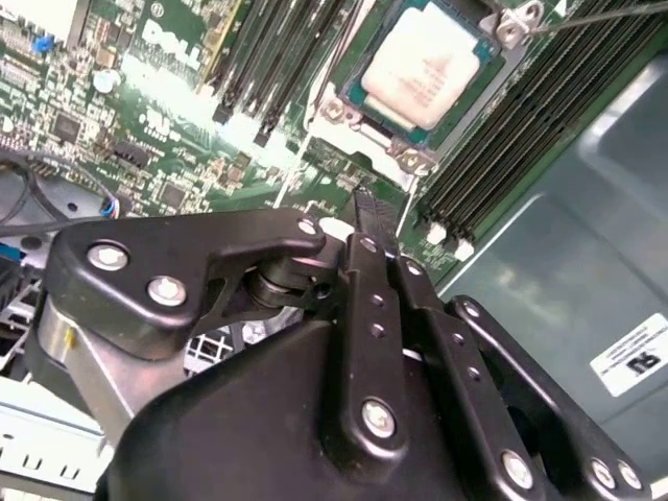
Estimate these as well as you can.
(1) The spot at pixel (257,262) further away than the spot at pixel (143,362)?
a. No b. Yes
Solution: b.
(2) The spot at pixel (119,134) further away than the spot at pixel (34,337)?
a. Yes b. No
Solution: a.
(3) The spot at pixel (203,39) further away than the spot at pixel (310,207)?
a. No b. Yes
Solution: a.
